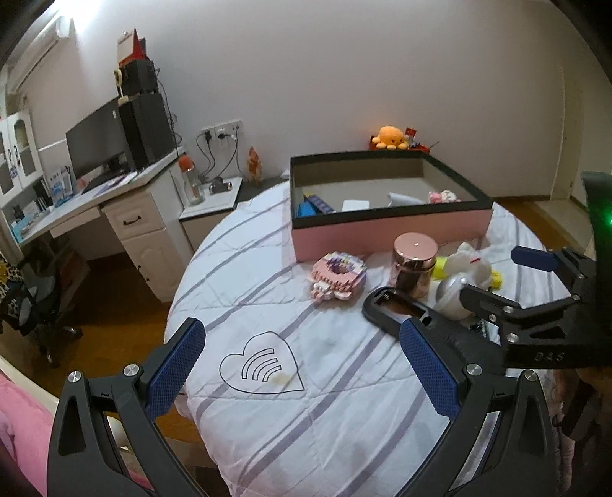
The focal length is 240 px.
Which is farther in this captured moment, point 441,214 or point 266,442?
point 441,214

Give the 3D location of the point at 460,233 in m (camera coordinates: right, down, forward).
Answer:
(0.213, -0.025, 0.262)

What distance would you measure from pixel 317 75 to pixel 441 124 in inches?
35.17

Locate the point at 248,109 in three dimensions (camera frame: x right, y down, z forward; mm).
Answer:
(-285, -786, 1117)

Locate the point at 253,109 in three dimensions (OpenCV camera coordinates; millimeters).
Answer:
(-258, -790, 1120)

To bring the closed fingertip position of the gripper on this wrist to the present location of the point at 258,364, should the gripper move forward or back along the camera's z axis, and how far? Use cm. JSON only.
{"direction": "forward", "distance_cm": 4.7}

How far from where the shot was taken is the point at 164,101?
989 millimetres

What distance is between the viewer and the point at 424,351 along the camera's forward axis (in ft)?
0.261

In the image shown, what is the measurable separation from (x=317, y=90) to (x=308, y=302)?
4.194 feet

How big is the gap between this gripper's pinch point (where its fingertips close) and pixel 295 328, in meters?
0.081

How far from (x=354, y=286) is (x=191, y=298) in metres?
0.179

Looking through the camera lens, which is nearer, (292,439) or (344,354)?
(292,439)

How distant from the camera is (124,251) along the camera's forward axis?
5.279 ft

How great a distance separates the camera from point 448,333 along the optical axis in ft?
0.507

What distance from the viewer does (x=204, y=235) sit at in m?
1.140

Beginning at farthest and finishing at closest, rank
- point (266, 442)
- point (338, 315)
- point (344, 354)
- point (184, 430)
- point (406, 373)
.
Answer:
1. point (184, 430)
2. point (338, 315)
3. point (344, 354)
4. point (406, 373)
5. point (266, 442)

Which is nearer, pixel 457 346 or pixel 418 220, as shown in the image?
pixel 457 346

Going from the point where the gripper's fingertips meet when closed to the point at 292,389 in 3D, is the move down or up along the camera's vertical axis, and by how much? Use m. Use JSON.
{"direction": "down", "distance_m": 0.070}

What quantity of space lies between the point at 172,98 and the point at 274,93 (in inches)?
23.45

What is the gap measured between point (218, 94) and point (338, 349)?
136.2cm

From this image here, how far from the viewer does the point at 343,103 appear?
1139mm

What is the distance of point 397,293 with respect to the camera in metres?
0.205

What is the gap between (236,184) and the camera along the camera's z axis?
1262 millimetres

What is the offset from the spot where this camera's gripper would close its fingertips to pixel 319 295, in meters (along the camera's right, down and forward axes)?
(0.018, 0.005, 0.083)

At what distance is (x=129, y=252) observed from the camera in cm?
95.4

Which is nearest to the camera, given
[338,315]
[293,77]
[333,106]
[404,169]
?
[338,315]

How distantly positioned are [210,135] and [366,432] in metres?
1.428
